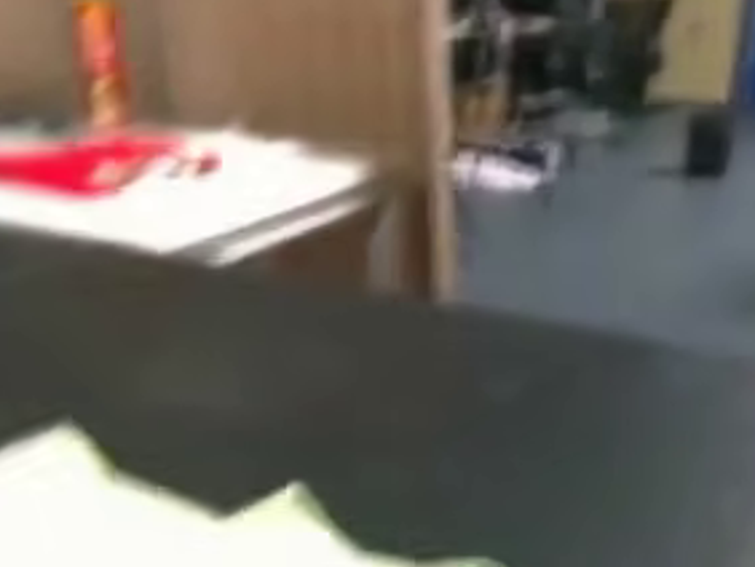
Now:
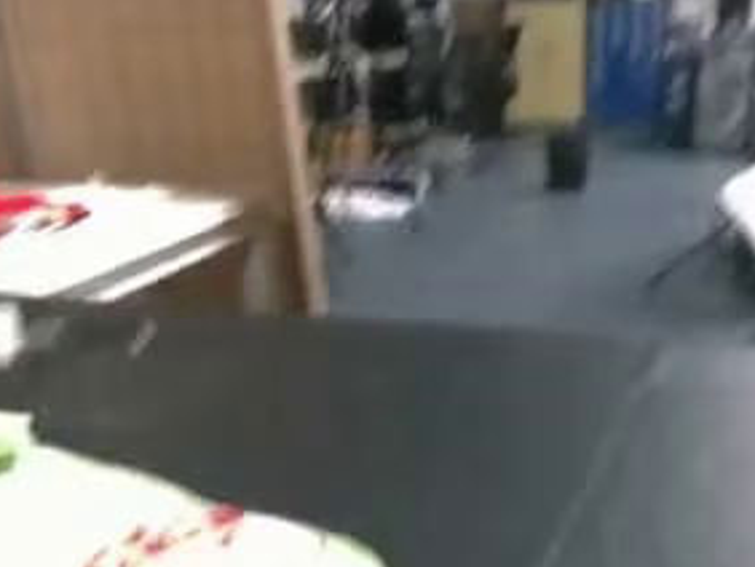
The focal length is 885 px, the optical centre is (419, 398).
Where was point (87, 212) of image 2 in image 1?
[219, 163]
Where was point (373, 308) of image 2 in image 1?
[492, 281]
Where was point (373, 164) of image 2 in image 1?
[506, 132]
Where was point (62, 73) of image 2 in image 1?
[210, 18]
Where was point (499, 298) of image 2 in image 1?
[624, 283]
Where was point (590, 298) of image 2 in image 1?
[720, 292]
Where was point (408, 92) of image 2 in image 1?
[550, 60]
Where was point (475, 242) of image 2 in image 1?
[604, 221]
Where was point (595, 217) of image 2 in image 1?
[734, 207]
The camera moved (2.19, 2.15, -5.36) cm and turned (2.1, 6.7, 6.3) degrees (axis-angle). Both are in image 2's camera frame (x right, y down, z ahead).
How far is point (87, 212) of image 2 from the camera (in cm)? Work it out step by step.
In image 1: (219, 163)
Lens distortion: small
With the camera's turn undone = (219, 163) rotated by (-2.1, -6.7, -6.3) degrees = (85, 219)
Parallax in y = 219 - 212 = 7 px, too small to triangulate
Depth ≈ 114.3 cm
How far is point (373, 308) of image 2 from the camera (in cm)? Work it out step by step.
In image 1: (492, 281)
Lens distortion: small
With the camera's turn undone = (492, 281) rotated by (-2.1, -6.7, -6.3) degrees = (377, 312)
Parallax in x = 377 - 373 = 4 px, too small to triangulate
Depth ≈ 338.8 cm
